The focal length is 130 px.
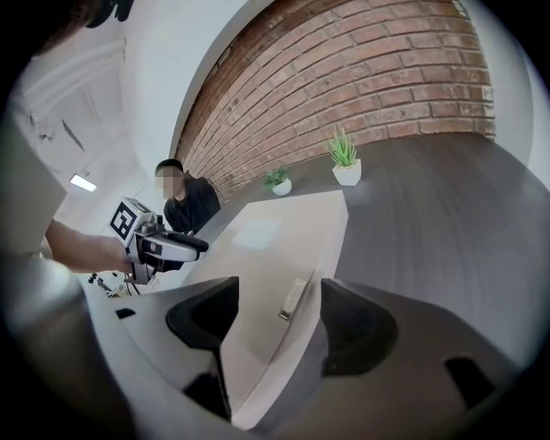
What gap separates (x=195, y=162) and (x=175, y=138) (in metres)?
0.329

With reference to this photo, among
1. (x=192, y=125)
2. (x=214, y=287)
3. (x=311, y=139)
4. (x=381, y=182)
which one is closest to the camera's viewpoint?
(x=214, y=287)

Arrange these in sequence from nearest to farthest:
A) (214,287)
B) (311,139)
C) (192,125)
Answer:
(214,287)
(311,139)
(192,125)

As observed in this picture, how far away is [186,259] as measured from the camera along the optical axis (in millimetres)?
193

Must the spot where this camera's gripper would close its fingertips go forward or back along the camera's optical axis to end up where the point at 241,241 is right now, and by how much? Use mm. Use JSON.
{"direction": "forward", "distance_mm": 114}

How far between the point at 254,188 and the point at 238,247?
0.499 m

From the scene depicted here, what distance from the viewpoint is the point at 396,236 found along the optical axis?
5.65 inches

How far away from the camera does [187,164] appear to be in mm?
1301

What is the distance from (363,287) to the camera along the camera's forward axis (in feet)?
0.206

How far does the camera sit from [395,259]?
0.126 m

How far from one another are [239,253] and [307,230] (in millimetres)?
113

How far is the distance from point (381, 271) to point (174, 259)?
313 mm

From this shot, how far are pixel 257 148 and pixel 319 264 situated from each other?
0.753 meters

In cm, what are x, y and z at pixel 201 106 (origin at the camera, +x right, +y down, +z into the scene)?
(-51.7, -73.9, 63.0)

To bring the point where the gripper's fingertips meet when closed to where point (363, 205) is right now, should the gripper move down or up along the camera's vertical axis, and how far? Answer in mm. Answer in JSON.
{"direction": "up", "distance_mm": 74}

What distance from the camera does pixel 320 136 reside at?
492mm

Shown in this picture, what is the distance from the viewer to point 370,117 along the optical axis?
13.35 inches

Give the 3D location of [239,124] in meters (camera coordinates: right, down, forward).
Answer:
(-0.227, -0.531, 0.633)

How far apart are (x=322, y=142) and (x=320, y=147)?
0.083 ft

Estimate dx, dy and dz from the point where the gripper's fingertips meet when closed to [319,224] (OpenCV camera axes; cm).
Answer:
(5.8, -4.3, 5.4)

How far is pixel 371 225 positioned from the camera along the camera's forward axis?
0.589ft

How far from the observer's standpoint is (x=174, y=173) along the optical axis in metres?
0.705

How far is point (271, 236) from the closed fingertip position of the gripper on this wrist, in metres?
0.086

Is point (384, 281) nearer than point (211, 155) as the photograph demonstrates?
Yes

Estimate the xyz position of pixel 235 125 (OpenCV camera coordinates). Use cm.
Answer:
(-25.2, -53.7, 64.6)

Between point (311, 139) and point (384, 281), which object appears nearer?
point (384, 281)

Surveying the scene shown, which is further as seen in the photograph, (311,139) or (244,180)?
(244,180)
